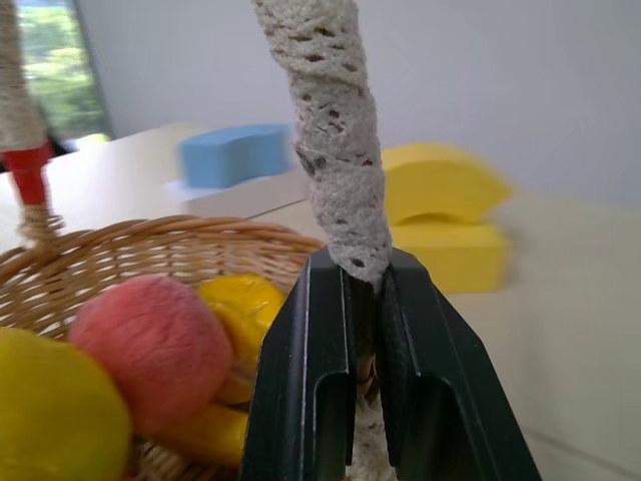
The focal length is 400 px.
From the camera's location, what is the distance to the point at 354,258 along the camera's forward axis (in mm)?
73

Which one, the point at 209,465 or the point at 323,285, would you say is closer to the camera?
the point at 323,285

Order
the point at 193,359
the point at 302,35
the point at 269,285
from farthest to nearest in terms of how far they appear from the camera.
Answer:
the point at 269,285 > the point at 193,359 > the point at 302,35

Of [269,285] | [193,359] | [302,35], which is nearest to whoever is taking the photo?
[302,35]

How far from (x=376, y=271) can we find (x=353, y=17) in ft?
0.144

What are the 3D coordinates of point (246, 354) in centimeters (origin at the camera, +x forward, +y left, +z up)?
(20.0, 3.4, -5.8)

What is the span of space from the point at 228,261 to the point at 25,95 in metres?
0.144

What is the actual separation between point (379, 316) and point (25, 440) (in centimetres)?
11.5

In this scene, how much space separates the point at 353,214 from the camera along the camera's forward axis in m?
0.070

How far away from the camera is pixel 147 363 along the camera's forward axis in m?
0.156

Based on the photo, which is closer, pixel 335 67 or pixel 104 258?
pixel 335 67

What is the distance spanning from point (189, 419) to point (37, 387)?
0.067m

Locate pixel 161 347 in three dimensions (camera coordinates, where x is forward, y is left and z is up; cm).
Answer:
(16.0, 6.2, -4.4)

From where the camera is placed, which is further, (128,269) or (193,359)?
(128,269)

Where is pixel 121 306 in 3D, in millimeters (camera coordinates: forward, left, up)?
(166, 82, -28)

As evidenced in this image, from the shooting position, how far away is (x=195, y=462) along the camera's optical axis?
0.583 ft

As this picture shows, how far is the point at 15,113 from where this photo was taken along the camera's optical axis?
0.634 feet

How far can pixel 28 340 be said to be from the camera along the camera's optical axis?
0.135 meters

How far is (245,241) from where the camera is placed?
272 mm

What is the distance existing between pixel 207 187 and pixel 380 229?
1.331ft

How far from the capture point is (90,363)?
5.63 inches

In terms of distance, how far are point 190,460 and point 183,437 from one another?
0.052 feet

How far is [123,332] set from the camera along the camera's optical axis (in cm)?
15.9
